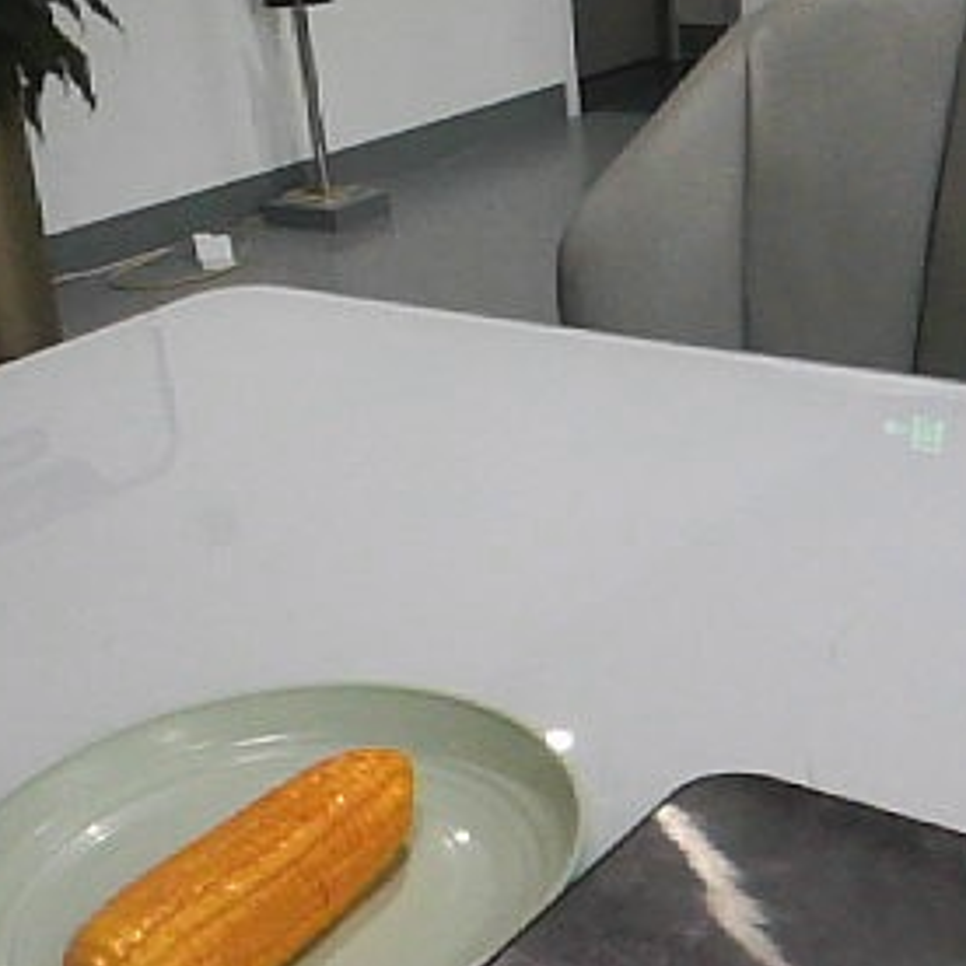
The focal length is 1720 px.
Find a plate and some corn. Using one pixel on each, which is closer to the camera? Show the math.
Plate: at (82, 827), depth: about 57.4 cm
Corn: at (208, 925), depth: about 47.0 cm
Comparison: 47.0 < 57.4
Answer: corn
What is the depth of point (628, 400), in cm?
94.0
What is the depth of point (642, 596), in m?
0.725
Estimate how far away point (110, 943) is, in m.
0.457
